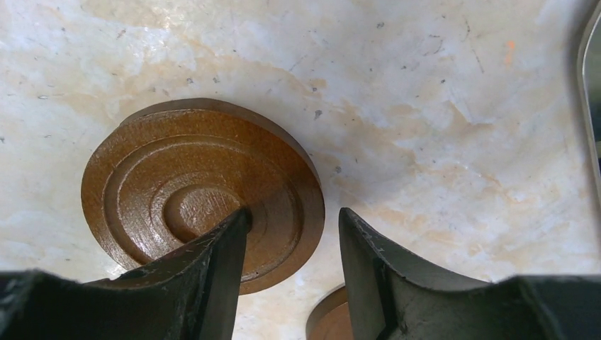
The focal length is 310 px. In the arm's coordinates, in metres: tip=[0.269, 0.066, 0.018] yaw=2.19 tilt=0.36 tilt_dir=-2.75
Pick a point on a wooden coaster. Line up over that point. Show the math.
Wooden coaster: pixel (197, 159)
Going straight down, the gripper lands at: (292, 214)
Offset right in the picture: about -0.040 m
Offset up in the picture: about 0.032 m
Picture right, in the arm's axes = (cos(yaw), sin(yaw)) = (cos(2.19), sin(2.19)) = (-0.580, 0.814)
Picture up, in the arm's axes = (-sin(yaw), cos(yaw)) = (-0.814, -0.580)
Move = offset right * picture right + offset up * picture up = -0.040 * (-0.580, 0.814) + 0.032 * (-0.814, -0.580) = (-0.003, -0.051) m
New position = tip + move = (0.269, 0.066) + (-0.003, -0.051) = (0.266, 0.015) m
Distance to move = sqrt((-0.003)^2 + (-0.051)^2) = 0.051 m
Already lined up (within 0.02 m)? 0.051 >= 0.02, so no
